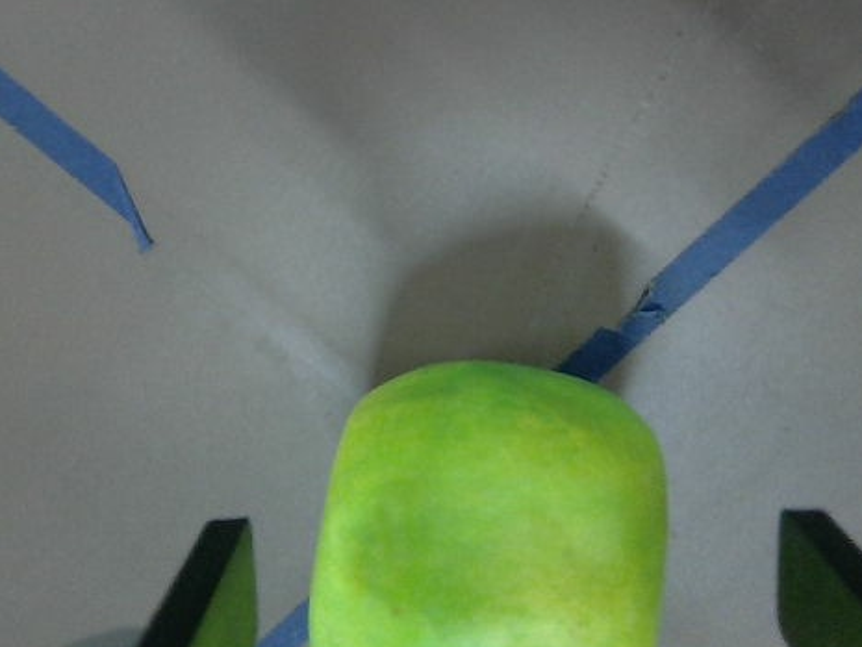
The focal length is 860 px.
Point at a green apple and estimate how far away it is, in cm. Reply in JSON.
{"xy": [494, 532], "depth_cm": 15.6}
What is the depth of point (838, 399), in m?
0.209
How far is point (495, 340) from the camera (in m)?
0.211
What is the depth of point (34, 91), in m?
0.199
